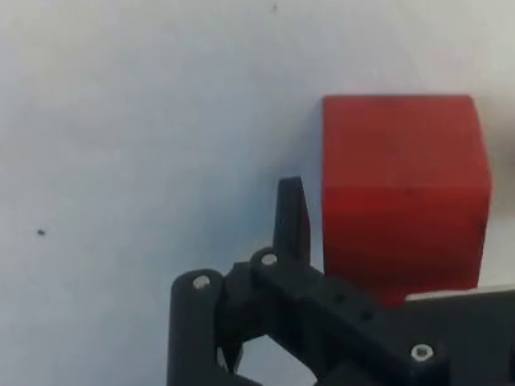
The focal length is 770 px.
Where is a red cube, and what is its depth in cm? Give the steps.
Position in the image: (405, 169)
Edge pixels: (322, 200), (488, 200)
Size in the image = 488 - 322 = 166 px
True size ≈ 4.5 cm
Distance = focal length × true size / size in the image = 770 × 4.5 / 166 = 20.9 cm
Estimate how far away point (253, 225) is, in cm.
28.4
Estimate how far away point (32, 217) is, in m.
0.281
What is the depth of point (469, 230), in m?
0.219
